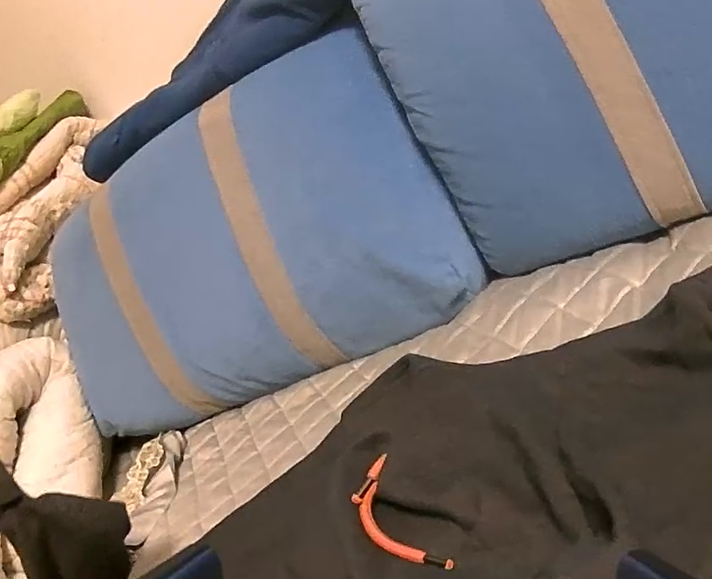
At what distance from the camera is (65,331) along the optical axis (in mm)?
819

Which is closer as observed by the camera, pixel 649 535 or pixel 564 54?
pixel 649 535

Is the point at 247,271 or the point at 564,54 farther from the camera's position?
the point at 247,271

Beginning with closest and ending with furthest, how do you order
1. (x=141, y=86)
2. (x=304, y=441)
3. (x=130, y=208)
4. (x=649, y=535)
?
(x=649, y=535) < (x=304, y=441) < (x=130, y=208) < (x=141, y=86)

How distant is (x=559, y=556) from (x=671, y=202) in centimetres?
31.6

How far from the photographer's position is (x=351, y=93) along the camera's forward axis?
583 mm

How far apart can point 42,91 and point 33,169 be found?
0.303 m

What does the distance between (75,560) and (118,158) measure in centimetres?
51.5

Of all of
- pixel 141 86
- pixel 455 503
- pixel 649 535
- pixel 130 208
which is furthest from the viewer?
pixel 141 86

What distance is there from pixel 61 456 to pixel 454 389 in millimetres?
588

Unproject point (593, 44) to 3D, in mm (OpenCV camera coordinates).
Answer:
(169, -189, 424)

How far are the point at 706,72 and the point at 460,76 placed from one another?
0.643 feet

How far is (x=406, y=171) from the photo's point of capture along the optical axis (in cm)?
56.6

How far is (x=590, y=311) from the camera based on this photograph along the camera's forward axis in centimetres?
45.0

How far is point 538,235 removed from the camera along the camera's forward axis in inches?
20.29

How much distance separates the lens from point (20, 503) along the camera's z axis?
0.386 metres

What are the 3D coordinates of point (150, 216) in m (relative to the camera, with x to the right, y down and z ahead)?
(-0.235, -0.089, 0.700)

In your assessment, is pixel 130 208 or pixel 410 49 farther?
pixel 130 208

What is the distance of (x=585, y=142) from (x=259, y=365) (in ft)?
1.382

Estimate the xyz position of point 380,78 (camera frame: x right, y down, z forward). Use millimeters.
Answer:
(20, -201, 579)

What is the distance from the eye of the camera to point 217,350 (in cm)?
70.4

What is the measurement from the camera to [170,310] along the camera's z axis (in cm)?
71.1

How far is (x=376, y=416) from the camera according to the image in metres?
0.470
